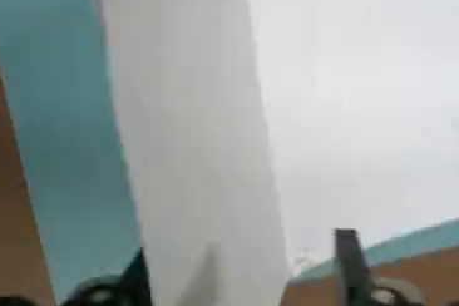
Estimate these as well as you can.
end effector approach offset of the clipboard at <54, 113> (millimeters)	108
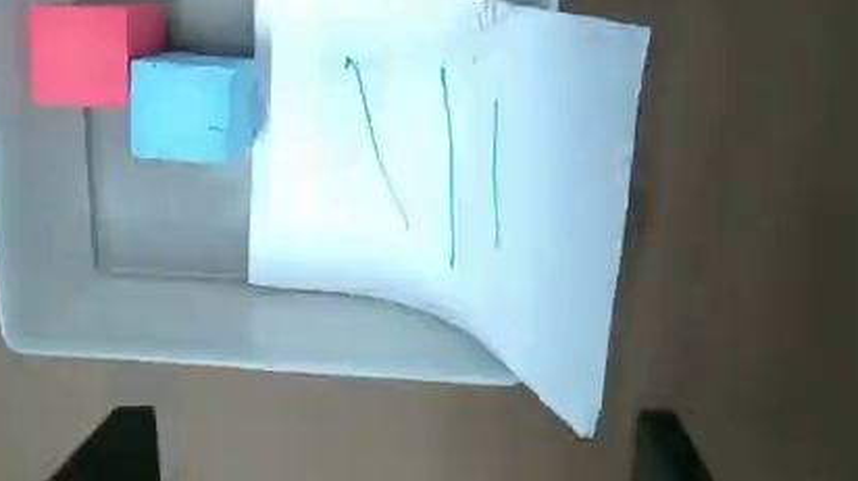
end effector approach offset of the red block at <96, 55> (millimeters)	333
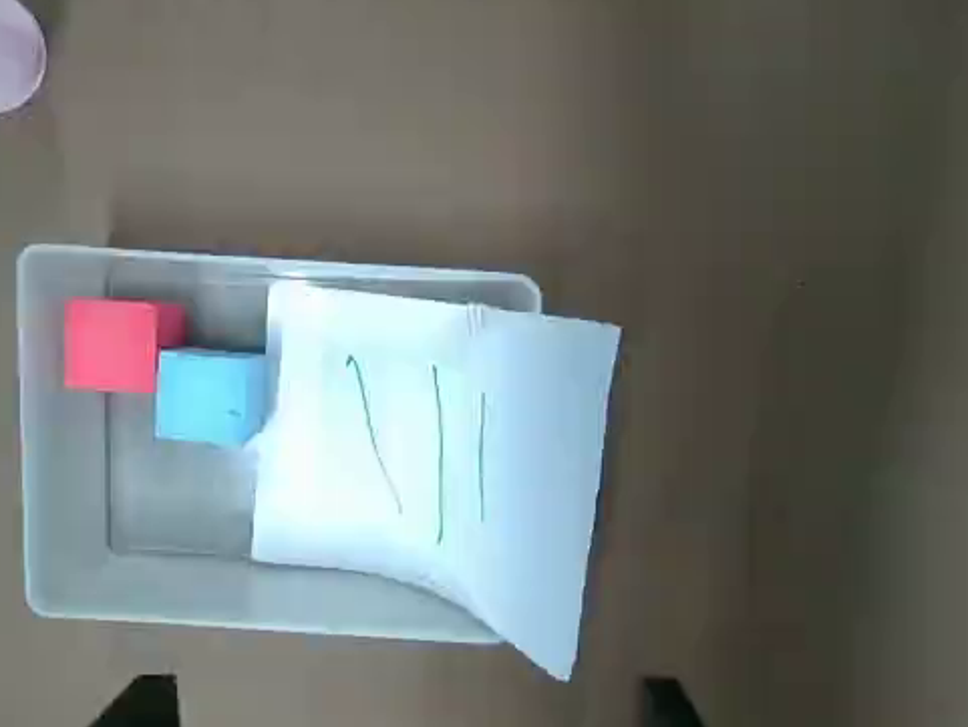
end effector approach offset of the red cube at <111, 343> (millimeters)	370
